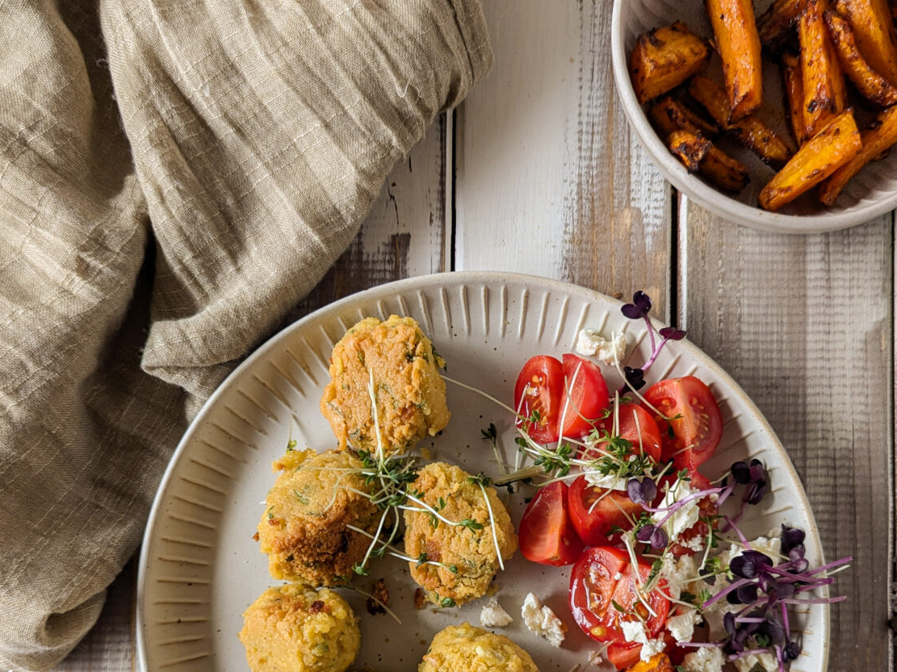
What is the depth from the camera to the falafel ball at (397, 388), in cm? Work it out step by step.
Edge pixels: (392, 315), (392, 454)
Physical span across the line of sight ≈ 5.0 cm
Apparent span = 454 - 315 = 139 px
Focal length ≈ 1710 px
Depth = focal length * physical span / apparent span = 1710 * 5.0 / 139 = 61.5 cm
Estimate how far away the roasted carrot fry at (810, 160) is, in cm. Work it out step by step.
Edge pixels: (762, 207), (854, 117)
Physical span across the line of sight ≈ 4.6 cm
Apparent span = sqrt((854 - 762)^2 + (207 - 117)^2) = 129 px
Depth = focal length * physical span / apparent span = 1710 * 4.6 / 129 = 61.0 cm
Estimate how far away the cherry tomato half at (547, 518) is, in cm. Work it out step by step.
Edge pixels: (557, 480), (557, 566)
Physical span across the line of sight ≈ 3.2 cm
Apparent span = 566 - 480 = 86 px
Depth = focal length * physical span / apparent span = 1710 * 3.2 / 86 = 63.6 cm
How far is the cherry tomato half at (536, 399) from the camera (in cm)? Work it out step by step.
Edge pixels: (545, 355), (536, 442)
Physical span across the line of sight ≈ 3.2 cm
Apparent span = sqrt((545 - 536)^2 + (442 - 355)^2) = 87 px
Depth = focal length * physical span / apparent span = 1710 * 3.2 / 87 = 62.9 cm
